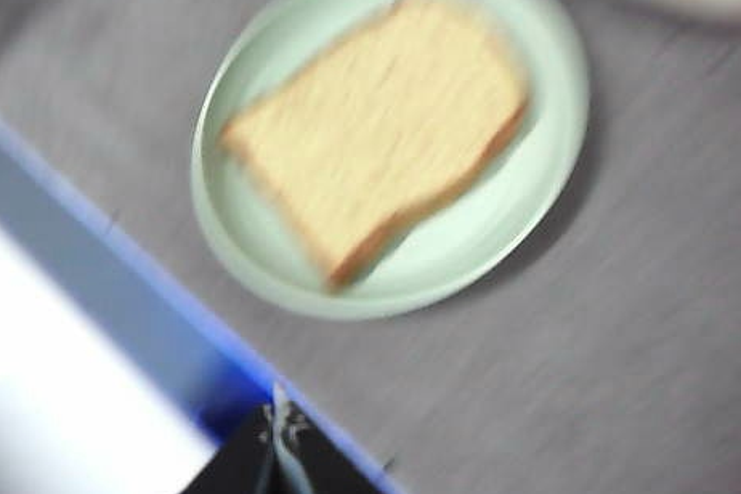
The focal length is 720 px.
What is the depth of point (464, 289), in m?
0.357
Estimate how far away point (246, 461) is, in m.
0.105
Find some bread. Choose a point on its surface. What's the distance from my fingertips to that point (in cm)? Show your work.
Where the fingertips would meet: pixel (278, 422), depth: about 13.4 cm
Bread: pixel (388, 124), depth: about 37.7 cm
Forward = object depth - fingertip depth = 37.7 - 13.4 = 24.3 cm
Right of the fingertips: about 5.7 cm
Down from the fingertips: about -10.9 cm
Distance = sqrt(forward^2 + right^2 + down^2) = sqrt(24.3^2 + 5.7^2 + (-10.9)^2) = 27.2 cm
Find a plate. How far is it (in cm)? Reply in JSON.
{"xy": [449, 249], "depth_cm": 36.4}
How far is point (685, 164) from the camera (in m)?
0.340
